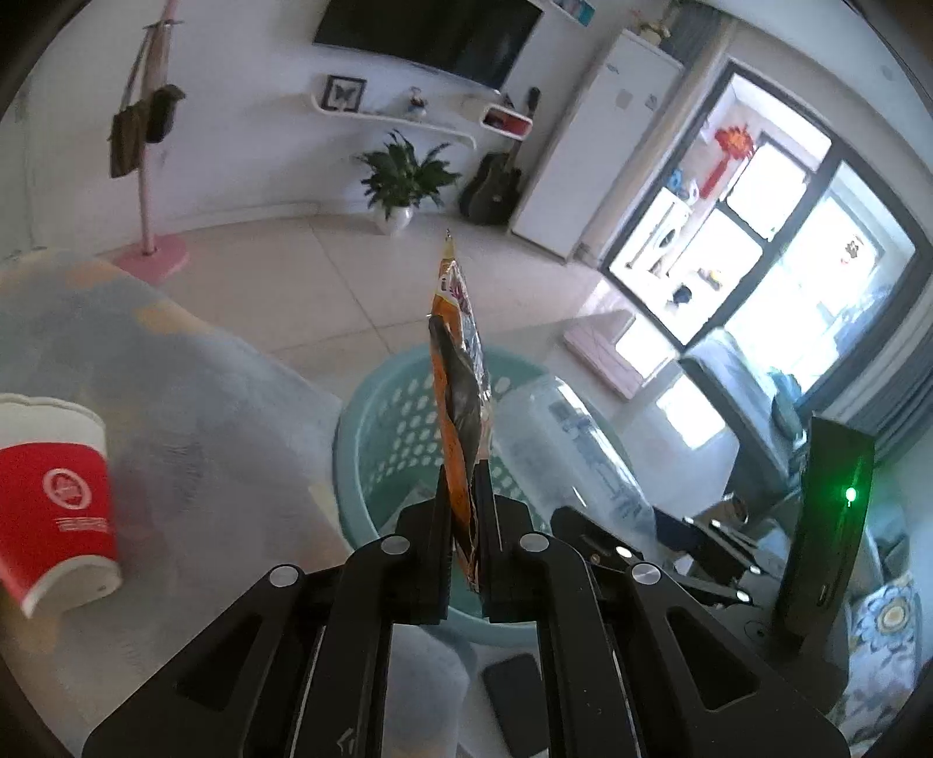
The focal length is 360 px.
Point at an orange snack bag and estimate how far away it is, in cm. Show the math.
Pixel: (461, 380)
Endpoints: (437, 414), (491, 407)
Span in the image = √((491 − 437)² + (414 − 407)²) = 54 px
True span ≈ 1.6 cm
Depth = focal length × true span ÷ span in the image = 360 × 1.6 ÷ 54 = 10.7 cm
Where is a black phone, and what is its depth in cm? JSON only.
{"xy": [513, 683], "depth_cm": 31.1}
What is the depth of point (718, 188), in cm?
238.0
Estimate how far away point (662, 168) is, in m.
1.865
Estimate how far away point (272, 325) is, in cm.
105.4
